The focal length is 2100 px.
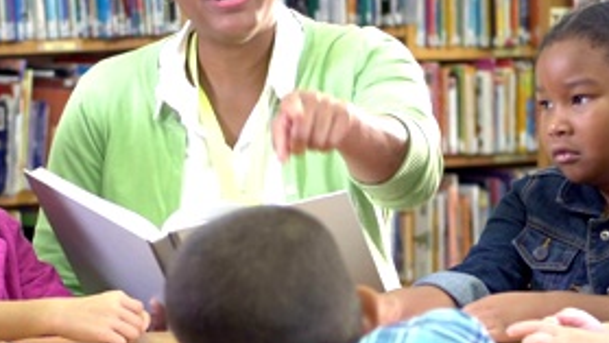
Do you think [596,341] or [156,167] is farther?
[156,167]

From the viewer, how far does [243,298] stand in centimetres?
165

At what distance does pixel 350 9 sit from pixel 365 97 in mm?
3195

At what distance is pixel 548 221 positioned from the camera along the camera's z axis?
2838mm

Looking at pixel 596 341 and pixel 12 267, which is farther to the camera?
pixel 12 267

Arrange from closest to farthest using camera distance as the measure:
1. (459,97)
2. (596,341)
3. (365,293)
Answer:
1. (365,293)
2. (596,341)
3. (459,97)

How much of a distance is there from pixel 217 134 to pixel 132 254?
452 mm

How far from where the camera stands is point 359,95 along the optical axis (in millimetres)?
2931

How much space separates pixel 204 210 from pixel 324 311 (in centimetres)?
87

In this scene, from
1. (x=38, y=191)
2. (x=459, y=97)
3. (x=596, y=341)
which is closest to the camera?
(x=596, y=341)

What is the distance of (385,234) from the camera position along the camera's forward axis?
310cm

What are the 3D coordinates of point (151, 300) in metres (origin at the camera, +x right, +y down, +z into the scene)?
(-0.19, 0.16, 2.64)

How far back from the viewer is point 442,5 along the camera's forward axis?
21.0ft

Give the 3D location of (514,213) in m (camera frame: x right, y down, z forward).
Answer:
(0.29, 0.06, 2.89)

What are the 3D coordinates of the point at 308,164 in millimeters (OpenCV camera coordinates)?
(6, -9, 2942)

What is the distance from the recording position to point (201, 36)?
3.00m

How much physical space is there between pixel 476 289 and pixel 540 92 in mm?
392

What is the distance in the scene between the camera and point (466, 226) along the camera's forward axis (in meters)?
6.46

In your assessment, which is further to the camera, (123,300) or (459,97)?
(459,97)

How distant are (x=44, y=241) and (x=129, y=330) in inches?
23.8

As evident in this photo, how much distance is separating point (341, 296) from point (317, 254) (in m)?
0.04

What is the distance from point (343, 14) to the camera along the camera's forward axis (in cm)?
605

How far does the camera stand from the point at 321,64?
9.86 feet
